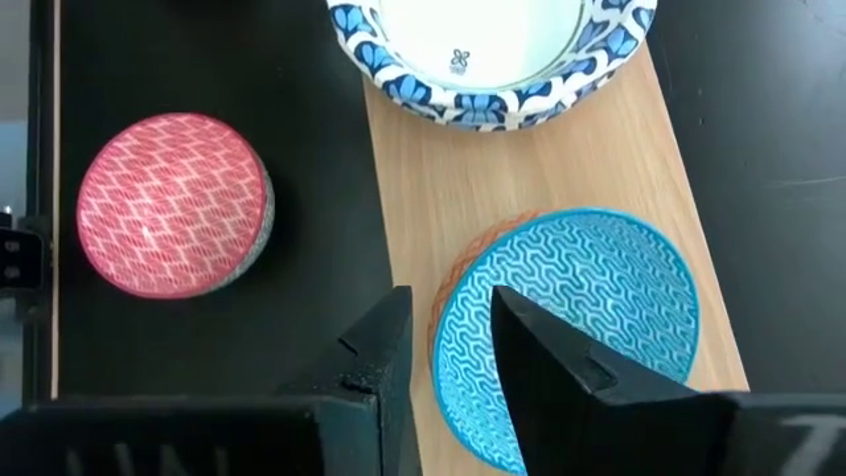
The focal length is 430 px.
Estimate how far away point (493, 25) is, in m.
0.268
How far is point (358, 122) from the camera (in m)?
0.331
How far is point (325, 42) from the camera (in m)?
0.347
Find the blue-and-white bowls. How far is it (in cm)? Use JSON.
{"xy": [483, 46], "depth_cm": 26.6}
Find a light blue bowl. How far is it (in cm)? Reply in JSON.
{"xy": [603, 284], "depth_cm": 21.9}
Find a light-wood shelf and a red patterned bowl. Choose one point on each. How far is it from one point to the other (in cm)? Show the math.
Light-wood shelf: pixel (423, 172), depth: about 27.4 cm
Red patterned bowl: pixel (172, 198), depth: about 31.4 cm
Difference across the image: about 18.4 cm
Depth difference = 31.4 - 27.4 = 4.0 cm
Total distance = sqrt(difference across the image^2 + depth difference^2) = sqrt(18.4^2 + 4.0^2) = 18.8 cm
